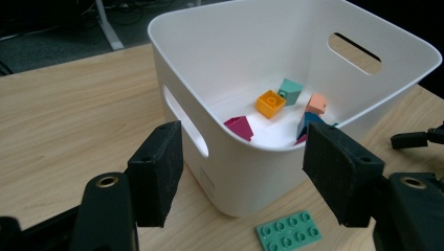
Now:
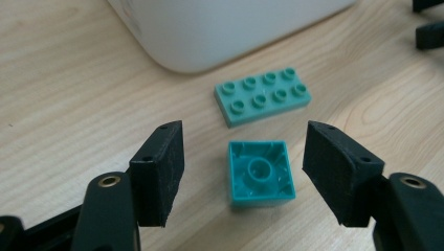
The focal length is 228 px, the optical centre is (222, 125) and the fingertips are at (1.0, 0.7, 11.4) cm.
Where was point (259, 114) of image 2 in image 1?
[287, 250]
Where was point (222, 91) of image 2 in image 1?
[262, 232]
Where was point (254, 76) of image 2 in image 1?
[284, 219]
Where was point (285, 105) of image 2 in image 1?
[304, 243]
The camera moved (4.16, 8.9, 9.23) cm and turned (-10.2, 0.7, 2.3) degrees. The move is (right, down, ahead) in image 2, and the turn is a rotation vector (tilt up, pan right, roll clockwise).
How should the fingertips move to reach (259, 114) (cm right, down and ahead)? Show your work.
Same point in image 1: (287, 250)
Lens distortion: small
Without the rotation = (287, 250) rotated by (10.2, -0.7, -2.3) degrees = (283, 199)
Disparity in y = 199 − 114 = 85 px
Pixels from centre = 199 − 125 = 74 px
Depth = (focal length × move down − pixels from centre × move ahead) ÷ disparity = (228 × 8.9 − 74 × 9.23) ÷ 85 = (2029.2 − 683.02) ÷ 85 = 1346.18 ÷ 85 = 15.8 cm
Right of the camera = (x − centre x) × depth ÷ focal length = (259 − 222) × 15.8 ÷ 228 = 2.6 cm
Down from the camera = (y − centre y) × depth ÷ focal length = (114 − 125) × 15.8 ÷ 228 = -0.8 cm
Offset = (right, down, depth) − fingertips = (2.6, -0.8, 15.8) − (1.0, 0.7, 11.4) = (1.6, -1.5, 4.4) cm
Between the fingers? no
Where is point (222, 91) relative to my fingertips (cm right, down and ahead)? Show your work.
Same point in image 1: (262, 232)
Lens distortion: small
Without the rotation = (262, 232) rotated by (10.2, -0.7, -2.3) degrees = (260, 184)
Disparity in y = 184 − 91 = 93 px
Pixels from centre = 184 − 125 = 59 px
Depth = (focal length × move down − pixels from centre × move ahead) ÷ disparity = (228 × 8.9 − 59 × 9.23) ÷ 93 = (2029.2 − 544.57) ÷ 93 = 1484.63 ÷ 93 = 16.0 cm
Right of the camera = (x − centre x) × depth ÷ focal length = (222 − 222) × 16.0 ÷ 228 = 0.0 cm
Down from the camera = (y − centre y) × depth ÷ focal length = (91 − 125) × 16.0 ÷ 228 = -2.4 cm
Offset = (right, down, depth) − fingertips = (0.0, -2.4, 16.0) − (1.0, 0.7, 11.4) = (-1.0, -3.1, 4.6) cm
Between the fingers? no
